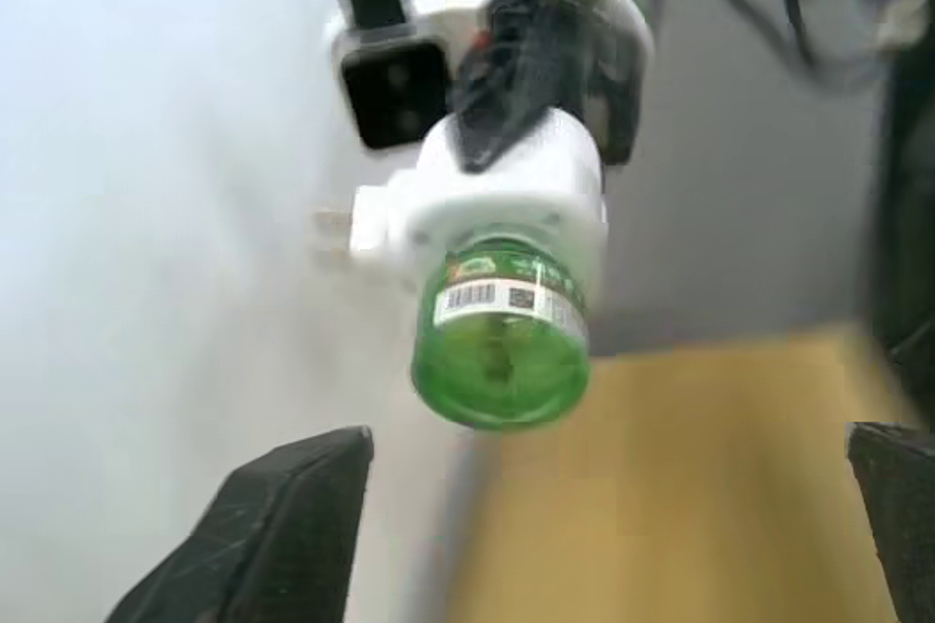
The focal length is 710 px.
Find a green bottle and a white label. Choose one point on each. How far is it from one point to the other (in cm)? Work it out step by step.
Green bottle: pixel (501, 362), depth ≈ 14.8 cm
White label: pixel (529, 299), depth ≈ 13.9 cm
Gap across the image ≈ 1.4 cm
Depth gap = 14.8 − 13.9 = 0.9 cm
Total distance = √(gap across the image² + depth gap²) = √(1.4² + 0.9²) = 1.7 cm
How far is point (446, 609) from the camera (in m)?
0.441
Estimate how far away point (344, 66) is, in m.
0.236
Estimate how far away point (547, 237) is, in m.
0.151
